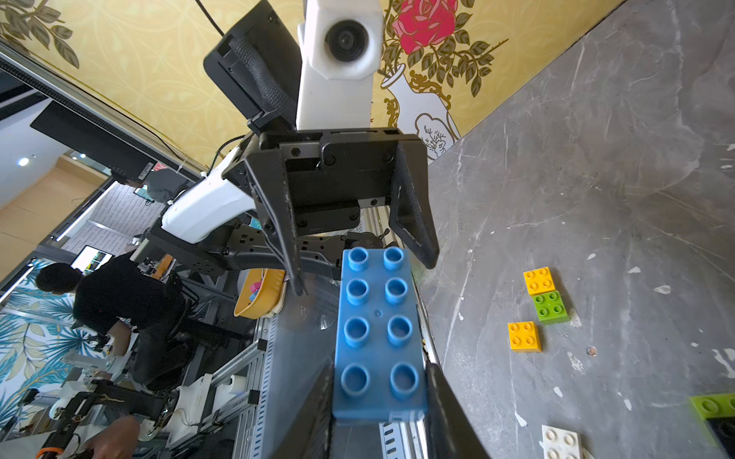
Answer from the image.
**Question:** Am I right that the blue brick at (378, 325) is wider than 10 millimetres? (Y/N)
**Answer:** Y

**Question:** Q: distance between the yellow brick at (539, 280) and the white brick at (561, 441), in millimetres?
**Answer:** Roughly 167 millimetres

